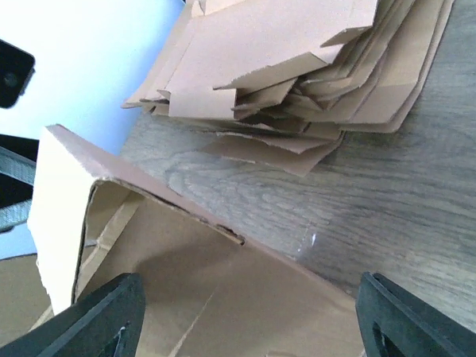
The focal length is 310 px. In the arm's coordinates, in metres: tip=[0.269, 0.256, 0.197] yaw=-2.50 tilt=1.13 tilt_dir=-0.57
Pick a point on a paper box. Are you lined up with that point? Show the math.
Paper box: at (230, 302)
Spot straight below the gripper: (406, 340)
Gap right in the image: about -0.025 m
Gap up in the image: about 0.003 m
Image right, in the arm's axes = (cos(yaw), sin(yaw)) = (cos(-2.50), sin(-2.50)) = (-0.801, -0.598)
Image up, in the arm's axes = (-sin(yaw), cos(yaw)) = (0.598, -0.801)
Move = gap right * image right + gap up * image up = -0.025 * (-0.801, -0.598) + 0.003 * (0.598, -0.801) = (0.022, 0.013) m
Target = tip + move = (0.269, 0.256) + (0.022, 0.013) = (0.291, 0.269) m
Length of the move = sqrt(0.022^2 + 0.013^2) = 0.026 m
Lined up (within 0.02 m)? 0.026 >= 0.02, so no
